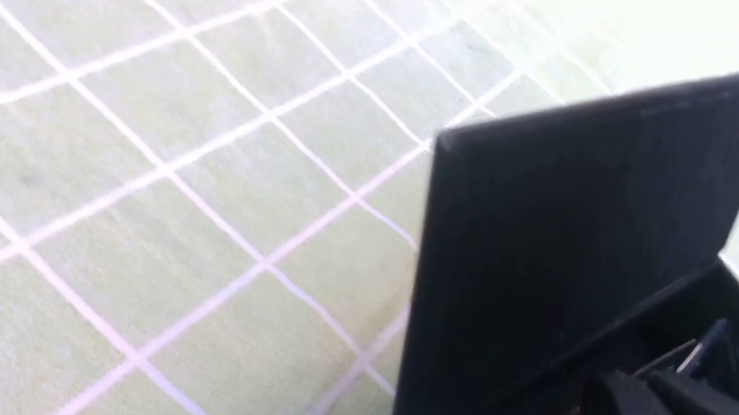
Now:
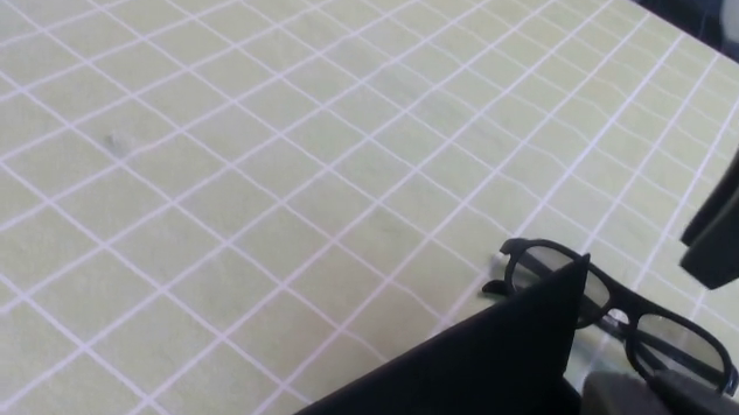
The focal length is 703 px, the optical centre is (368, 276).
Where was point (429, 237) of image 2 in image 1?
[522, 67]
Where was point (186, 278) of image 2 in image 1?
[221, 26]
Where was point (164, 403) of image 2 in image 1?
[189, 181]
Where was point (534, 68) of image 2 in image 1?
out of view
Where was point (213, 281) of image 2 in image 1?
[258, 42]
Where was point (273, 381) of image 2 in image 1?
[342, 187]
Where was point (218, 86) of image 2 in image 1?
out of view
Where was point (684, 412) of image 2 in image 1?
on the gripper
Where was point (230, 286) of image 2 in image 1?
[281, 54]
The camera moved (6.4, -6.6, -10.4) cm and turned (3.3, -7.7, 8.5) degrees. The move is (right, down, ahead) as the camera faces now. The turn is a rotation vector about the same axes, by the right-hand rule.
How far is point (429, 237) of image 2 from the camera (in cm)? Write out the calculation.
Match in image 1: (522, 67)
Lens distortion: small
Corrected for the turn = (522, 67) rotated by (-3.3, 7.7, -8.5) degrees = (590, 76)
Parallax in x = 590 − 429 = 161 px
Pixels from centre = 590 − 368 = 222 px
Depth = (focal length × move right − pixels from centre × move ahead) ÷ parallax = (703 × 6.4 − 222 × (-10.4)) ÷ 161 = (4499.2 − (-2308.8)) ÷ 161 = 6808 ÷ 161 = 42.3 cm
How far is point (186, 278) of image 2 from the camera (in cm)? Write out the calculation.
Match in image 1: (221, 26)
Lens distortion: small
Corrected for the turn = (221, 26) rotated by (-3.3, 7.7, -8.5) degrees = (288, 92)
Parallax in y = 92 − 278 = -186 px
Pixels from centre = 92 − 276 = -184 px
Depth = (focal length × move down − pixels from centre × move ahead) ÷ parallax = (703 × (-6.6) − (-184) × (-10.4)) ÷ (-186) = (-4639.8 − 1913.6) ÷ (-186) = -6553.4 ÷ (-186) = 35.2 cm
